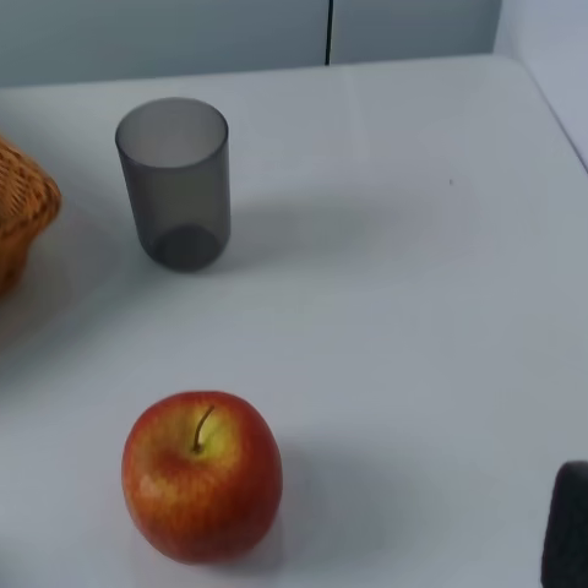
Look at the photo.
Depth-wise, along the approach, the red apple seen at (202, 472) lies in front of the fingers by 7.2 in.
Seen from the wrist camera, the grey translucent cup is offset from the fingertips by 1.7 in to the left.
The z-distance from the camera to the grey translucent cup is 19.6 in.
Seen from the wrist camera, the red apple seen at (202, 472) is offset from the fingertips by 0.7 in to the left.
